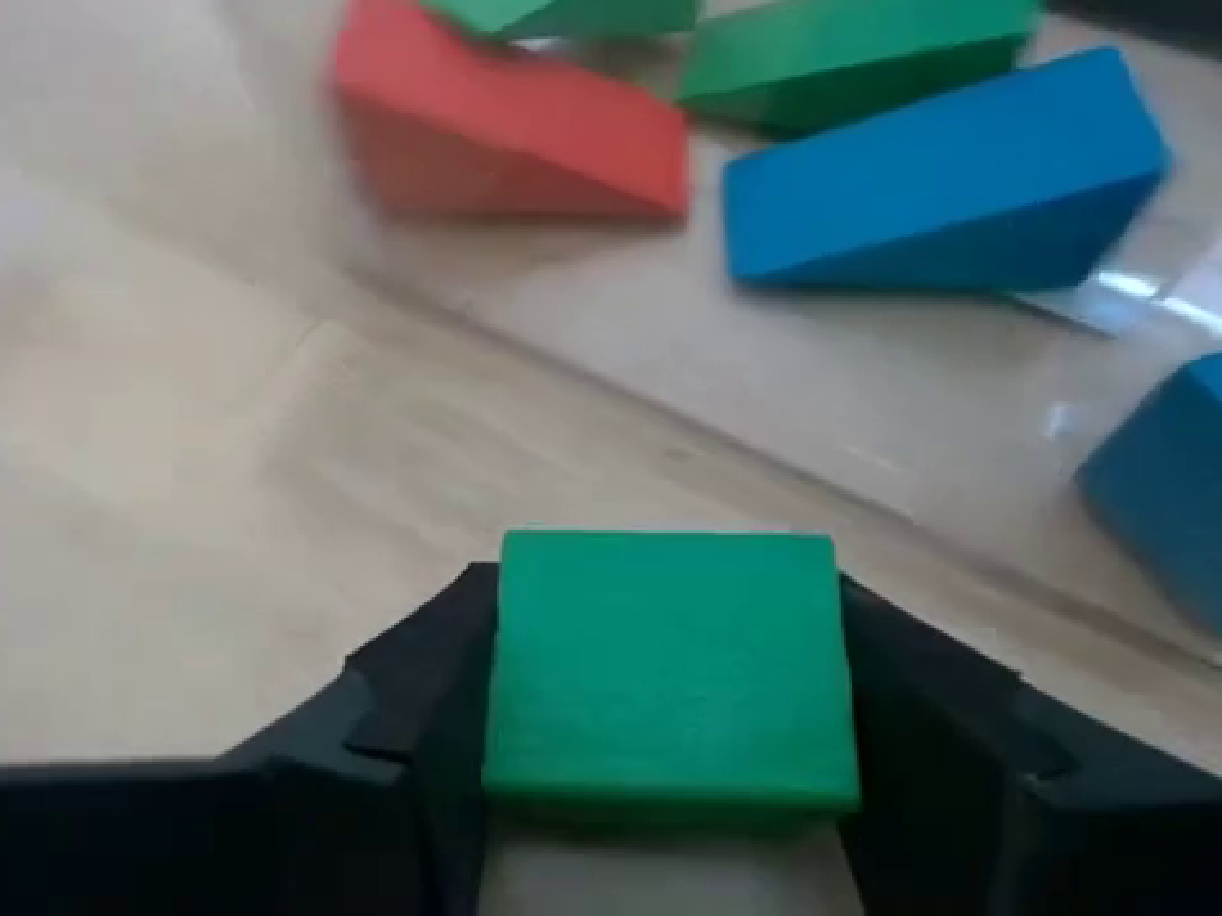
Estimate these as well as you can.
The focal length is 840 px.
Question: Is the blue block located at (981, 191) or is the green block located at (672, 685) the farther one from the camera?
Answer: The blue block is more distant.

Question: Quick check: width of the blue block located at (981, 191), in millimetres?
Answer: I'd estimate 31 mm.

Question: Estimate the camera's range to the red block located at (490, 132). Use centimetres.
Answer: Maybe 13.6 cm.

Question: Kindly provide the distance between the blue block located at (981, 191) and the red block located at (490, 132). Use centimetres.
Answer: Estimated: 7.7 cm.

